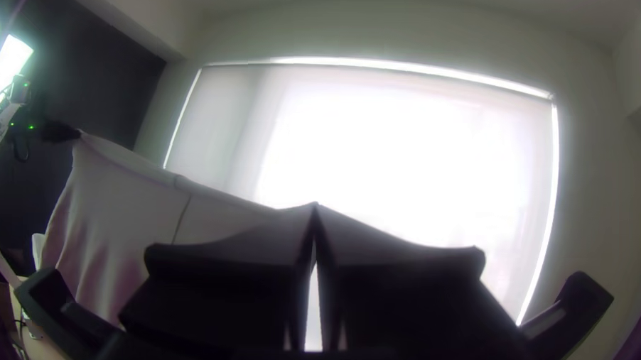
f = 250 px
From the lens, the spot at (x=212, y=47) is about 121.1cm away.
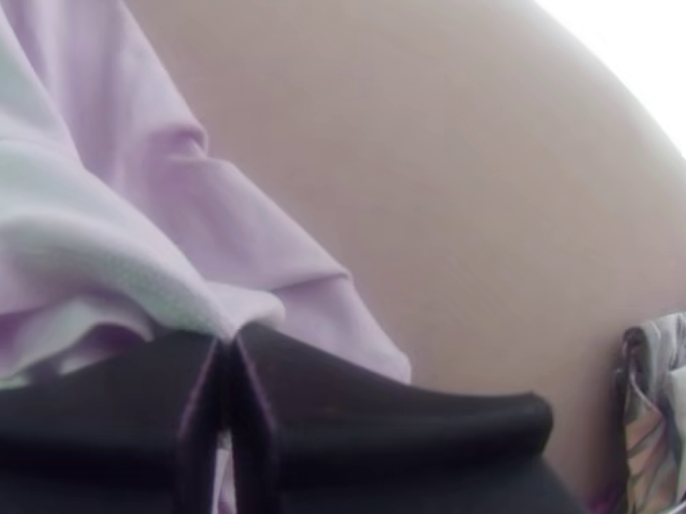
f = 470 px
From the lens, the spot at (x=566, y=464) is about 26.6cm away.
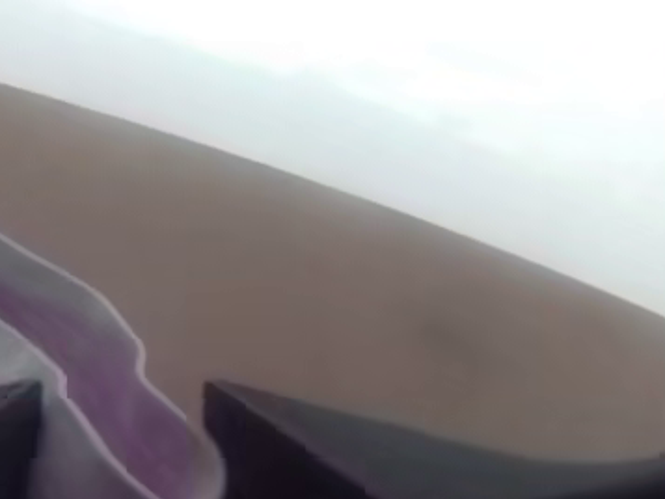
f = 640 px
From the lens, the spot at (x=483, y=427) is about 19.2cm away.
